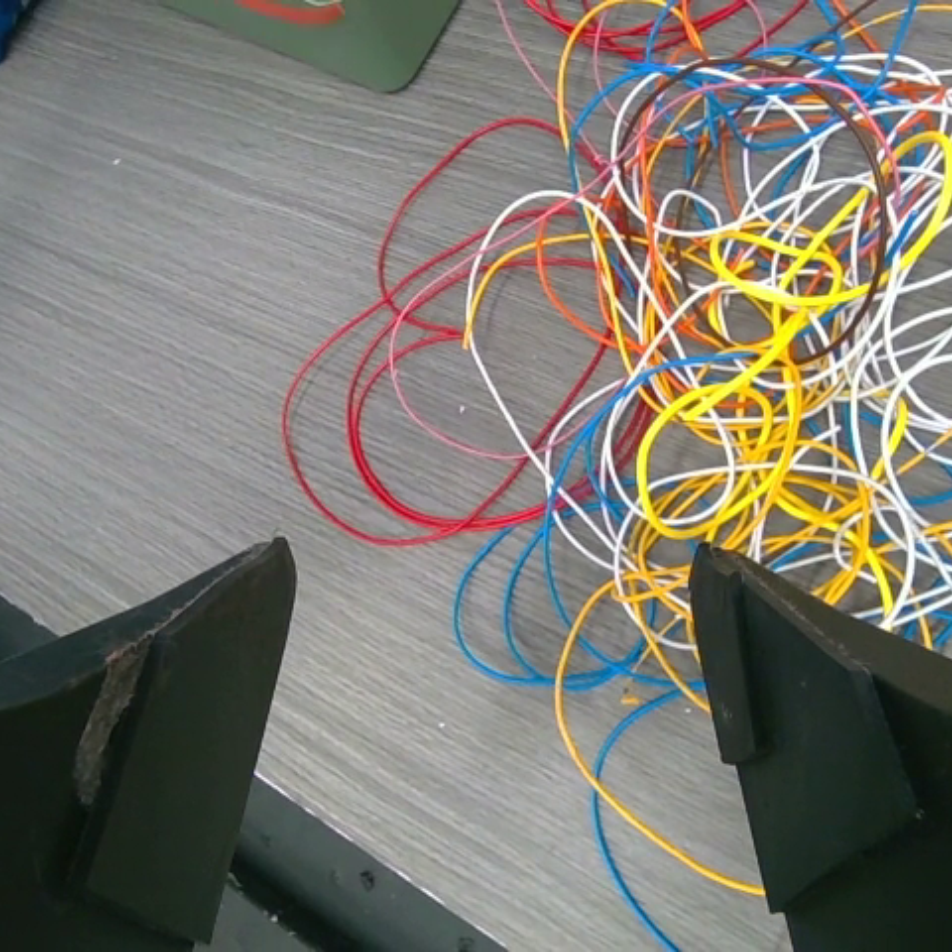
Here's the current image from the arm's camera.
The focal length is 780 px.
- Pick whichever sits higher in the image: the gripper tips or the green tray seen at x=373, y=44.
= the green tray seen at x=373, y=44
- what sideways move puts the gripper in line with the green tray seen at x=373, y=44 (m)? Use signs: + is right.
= -0.054
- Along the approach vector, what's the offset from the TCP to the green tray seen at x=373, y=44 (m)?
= 0.260
